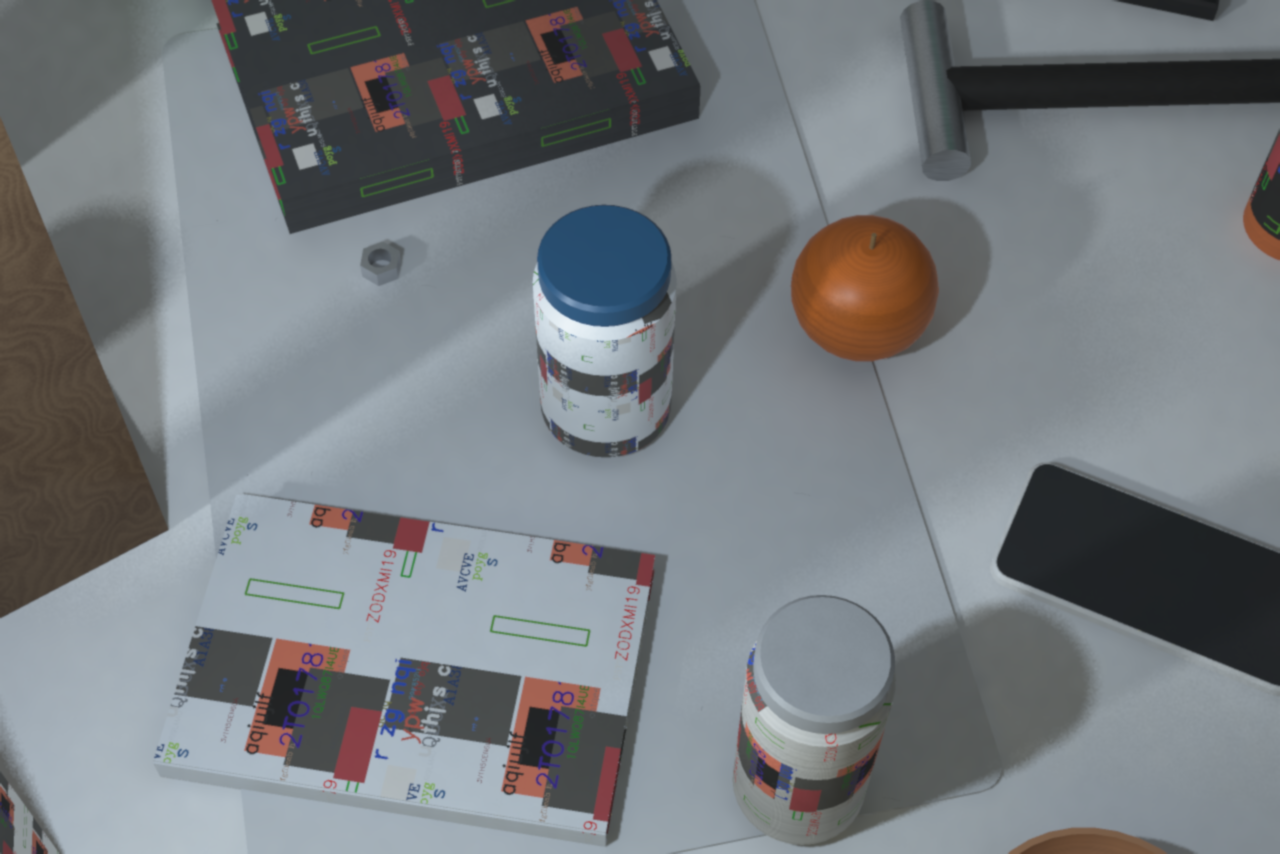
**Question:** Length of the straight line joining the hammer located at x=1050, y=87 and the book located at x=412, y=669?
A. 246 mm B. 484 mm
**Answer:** B. 484 mm

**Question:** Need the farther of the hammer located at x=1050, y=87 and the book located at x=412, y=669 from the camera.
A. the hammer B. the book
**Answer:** A. the hammer

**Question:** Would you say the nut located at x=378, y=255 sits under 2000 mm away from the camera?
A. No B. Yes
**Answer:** B. Yes

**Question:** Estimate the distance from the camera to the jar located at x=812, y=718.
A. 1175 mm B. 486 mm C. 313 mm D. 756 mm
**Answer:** D. 756 mm

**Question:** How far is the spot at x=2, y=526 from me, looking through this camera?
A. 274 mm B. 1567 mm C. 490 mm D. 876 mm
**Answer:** D. 876 mm

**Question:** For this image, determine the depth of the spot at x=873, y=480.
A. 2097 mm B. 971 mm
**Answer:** B. 971 mm

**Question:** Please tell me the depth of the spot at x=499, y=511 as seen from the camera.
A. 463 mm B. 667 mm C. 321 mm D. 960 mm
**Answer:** D. 960 mm

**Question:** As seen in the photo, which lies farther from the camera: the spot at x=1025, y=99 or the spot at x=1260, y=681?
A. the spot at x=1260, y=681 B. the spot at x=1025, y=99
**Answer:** B. the spot at x=1025, y=99

